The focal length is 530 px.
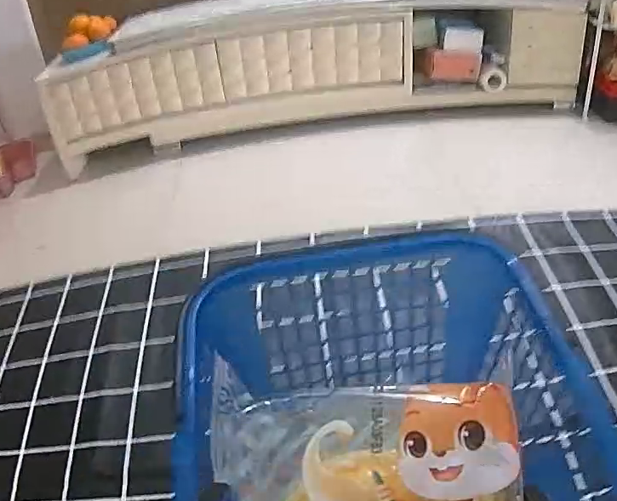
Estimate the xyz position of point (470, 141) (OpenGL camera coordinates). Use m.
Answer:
(0.468, 0.337, -1.488)

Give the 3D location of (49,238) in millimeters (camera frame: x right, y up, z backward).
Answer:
(-749, 65, -1389)

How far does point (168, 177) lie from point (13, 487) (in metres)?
1.273

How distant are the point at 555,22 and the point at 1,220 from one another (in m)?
1.877

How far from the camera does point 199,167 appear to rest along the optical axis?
1529 mm

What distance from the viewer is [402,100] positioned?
62.55 inches

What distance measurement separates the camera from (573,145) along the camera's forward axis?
1.447 meters

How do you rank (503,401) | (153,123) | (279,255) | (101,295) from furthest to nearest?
(153,123), (101,295), (279,255), (503,401)

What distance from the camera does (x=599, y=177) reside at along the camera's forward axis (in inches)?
51.68

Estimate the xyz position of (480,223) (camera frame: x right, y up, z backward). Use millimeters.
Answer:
(163, 30, -484)

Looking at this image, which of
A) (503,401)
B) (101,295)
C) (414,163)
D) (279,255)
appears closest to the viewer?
(503,401)

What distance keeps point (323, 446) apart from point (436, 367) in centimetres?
23.8

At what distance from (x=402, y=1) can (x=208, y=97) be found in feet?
2.066

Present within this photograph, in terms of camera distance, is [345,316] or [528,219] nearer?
[345,316]

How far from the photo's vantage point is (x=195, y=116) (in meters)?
1.557

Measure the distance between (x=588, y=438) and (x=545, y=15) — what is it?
63.03 inches

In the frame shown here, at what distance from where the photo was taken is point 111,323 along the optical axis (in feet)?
1.454

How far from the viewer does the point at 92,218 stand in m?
1.426

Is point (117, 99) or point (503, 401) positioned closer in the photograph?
point (503, 401)

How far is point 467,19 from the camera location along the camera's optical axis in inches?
59.05

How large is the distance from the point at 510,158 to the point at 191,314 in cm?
134.3

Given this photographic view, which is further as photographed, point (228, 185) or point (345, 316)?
point (228, 185)

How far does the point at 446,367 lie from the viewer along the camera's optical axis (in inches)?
12.68
